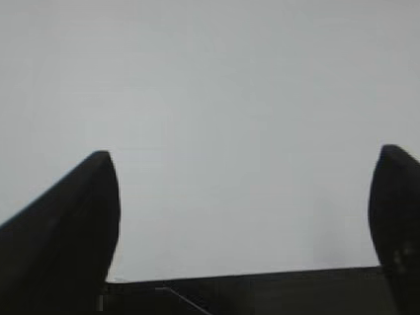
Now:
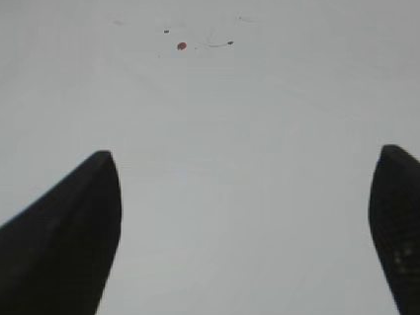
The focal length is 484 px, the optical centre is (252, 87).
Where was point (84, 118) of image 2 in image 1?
[63, 45]
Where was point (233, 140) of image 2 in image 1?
[214, 72]
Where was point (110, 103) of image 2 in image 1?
[87, 28]
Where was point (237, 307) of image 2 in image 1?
[221, 226]
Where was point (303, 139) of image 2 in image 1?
[281, 72]
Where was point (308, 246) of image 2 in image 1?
[282, 174]
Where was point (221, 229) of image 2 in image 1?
[205, 159]
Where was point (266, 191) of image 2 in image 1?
[245, 123]
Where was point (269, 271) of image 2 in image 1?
[248, 195]
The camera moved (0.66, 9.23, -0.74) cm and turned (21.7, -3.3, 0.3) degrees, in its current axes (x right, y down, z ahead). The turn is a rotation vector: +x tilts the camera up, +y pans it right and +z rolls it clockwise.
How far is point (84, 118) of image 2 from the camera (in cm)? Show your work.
In image 1: (63, 45)
Lens distortion: small
With the camera's turn undone = (63, 45) rotated by (-21.7, 3.3, -0.3) degrees = (88, 233)
Disparity in y = 233 - 118 = 115 px
Pixels from centre = 233 - 87 = 146 px
Depth = (focal length × move down - pixels from centre × move ahead) / disparity = (484 × 9.23 - 146 × (-0.74)) / 115 = (4467.32 - (-108.04)) / 115 = 4575.36 / 115 = 39.8 cm
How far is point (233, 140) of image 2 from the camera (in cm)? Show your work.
In image 1: (214, 72)
Lens distortion: small
With the camera's turn undone = (214, 72) rotated by (-21.7, 3.3, -0.3) degrees = (241, 262)
Disparity in y = 262 - 140 = 122 px
Pixels from centre = 262 - 87 = 175 px
Depth = (focal length × move down - pixels from centre × move ahead) / disparity = (484 × 9.23 - 175 × (-0.74)) / 122 = (4467.32 - (-129.5)) / 122 = 4596.82 / 122 = 37.7 cm
